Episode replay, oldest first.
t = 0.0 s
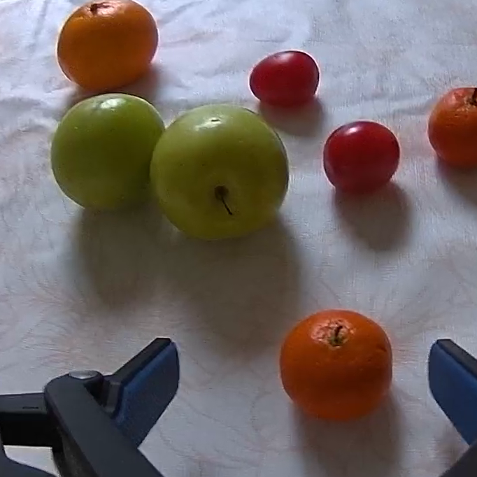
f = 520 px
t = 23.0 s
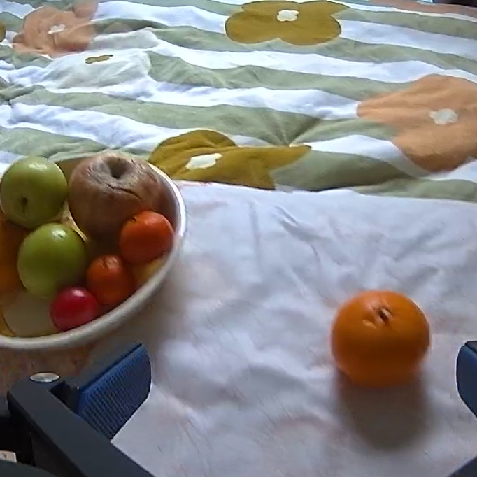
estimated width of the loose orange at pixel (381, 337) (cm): 5.9
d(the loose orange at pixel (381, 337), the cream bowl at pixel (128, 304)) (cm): 15.7
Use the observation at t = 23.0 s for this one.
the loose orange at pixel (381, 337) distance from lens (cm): 29.1
